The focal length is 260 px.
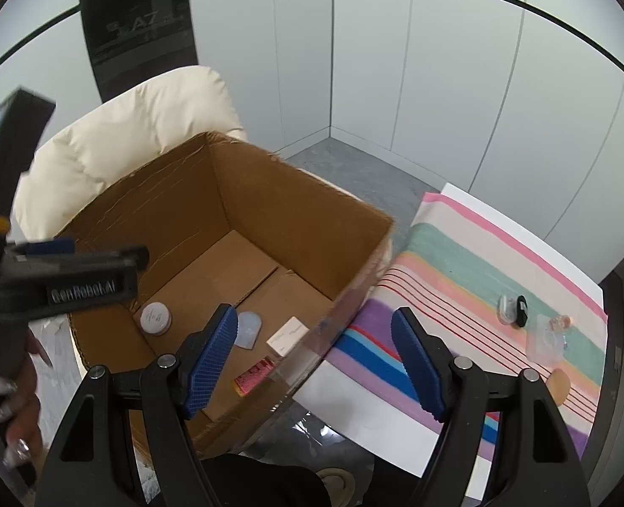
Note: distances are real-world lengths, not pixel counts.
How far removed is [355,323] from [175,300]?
11.85 inches

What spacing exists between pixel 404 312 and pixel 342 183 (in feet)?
3.909

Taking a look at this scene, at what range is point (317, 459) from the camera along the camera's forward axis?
0.587 meters

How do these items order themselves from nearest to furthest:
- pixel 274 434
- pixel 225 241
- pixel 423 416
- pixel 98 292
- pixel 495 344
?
pixel 98 292 → pixel 423 416 → pixel 495 344 → pixel 225 241 → pixel 274 434

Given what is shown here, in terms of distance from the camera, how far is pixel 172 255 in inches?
16.18

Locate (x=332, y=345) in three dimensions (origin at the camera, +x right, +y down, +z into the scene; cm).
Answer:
(2.7, 12.0, 32.5)

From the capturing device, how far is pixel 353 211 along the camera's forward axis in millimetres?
251

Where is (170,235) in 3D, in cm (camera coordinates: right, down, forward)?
(-23.6, -2.7, 38.9)

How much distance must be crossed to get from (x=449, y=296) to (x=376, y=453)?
0.255 m

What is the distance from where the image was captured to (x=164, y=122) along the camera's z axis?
1.337ft

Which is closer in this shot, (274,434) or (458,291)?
(458,291)

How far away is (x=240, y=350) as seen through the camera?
0.358m

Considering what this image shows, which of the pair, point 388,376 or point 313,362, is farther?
point 388,376

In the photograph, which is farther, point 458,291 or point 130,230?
point 458,291

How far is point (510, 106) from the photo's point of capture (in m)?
0.675

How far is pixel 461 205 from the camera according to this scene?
49.1cm

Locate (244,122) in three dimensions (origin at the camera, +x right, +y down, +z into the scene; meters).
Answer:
(-0.302, -0.582, 1.035)

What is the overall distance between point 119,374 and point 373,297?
34.2 cm

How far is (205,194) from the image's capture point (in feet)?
1.310

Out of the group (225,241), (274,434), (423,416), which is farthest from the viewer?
(274,434)

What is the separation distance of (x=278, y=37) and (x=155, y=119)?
2.682 ft

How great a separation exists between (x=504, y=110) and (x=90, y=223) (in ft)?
4.184

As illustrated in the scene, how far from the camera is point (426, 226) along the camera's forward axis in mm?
450
